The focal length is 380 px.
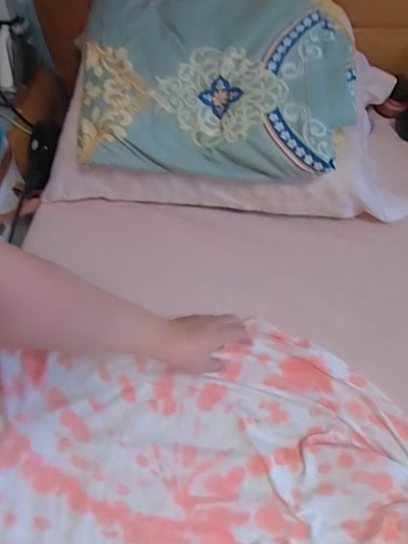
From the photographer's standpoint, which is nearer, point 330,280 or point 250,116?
point 250,116

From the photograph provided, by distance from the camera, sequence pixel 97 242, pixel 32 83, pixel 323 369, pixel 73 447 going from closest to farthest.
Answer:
pixel 73 447 < pixel 323 369 < pixel 97 242 < pixel 32 83

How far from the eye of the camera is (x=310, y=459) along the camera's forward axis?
0.586m

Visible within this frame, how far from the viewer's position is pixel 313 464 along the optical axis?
583 millimetres

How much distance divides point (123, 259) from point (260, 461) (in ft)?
1.446

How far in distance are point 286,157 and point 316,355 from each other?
0.329 m

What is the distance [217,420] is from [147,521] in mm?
158

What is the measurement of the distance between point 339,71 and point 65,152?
507mm

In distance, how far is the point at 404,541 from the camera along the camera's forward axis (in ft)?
1.771

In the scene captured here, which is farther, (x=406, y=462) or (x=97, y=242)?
(x=97, y=242)

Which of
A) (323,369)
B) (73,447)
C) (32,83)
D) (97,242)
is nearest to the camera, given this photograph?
(73,447)

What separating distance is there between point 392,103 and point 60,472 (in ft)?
3.210

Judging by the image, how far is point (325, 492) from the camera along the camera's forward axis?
56.8cm

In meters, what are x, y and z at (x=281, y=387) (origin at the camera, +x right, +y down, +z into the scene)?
(0.128, 0.187, 0.647)

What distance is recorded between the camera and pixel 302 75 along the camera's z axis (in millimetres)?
620

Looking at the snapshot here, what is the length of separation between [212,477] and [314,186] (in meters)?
0.491

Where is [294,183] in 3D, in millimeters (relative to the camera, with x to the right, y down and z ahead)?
(159, -157, 659)

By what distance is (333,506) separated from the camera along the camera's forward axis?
1.852 ft

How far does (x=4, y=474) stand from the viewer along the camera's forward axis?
1.781 ft

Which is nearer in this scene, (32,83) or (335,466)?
(335,466)

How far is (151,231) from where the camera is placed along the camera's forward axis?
782 millimetres

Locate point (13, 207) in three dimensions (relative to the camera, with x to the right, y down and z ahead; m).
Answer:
(-0.391, -0.134, 0.779)

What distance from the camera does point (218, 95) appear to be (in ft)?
2.110
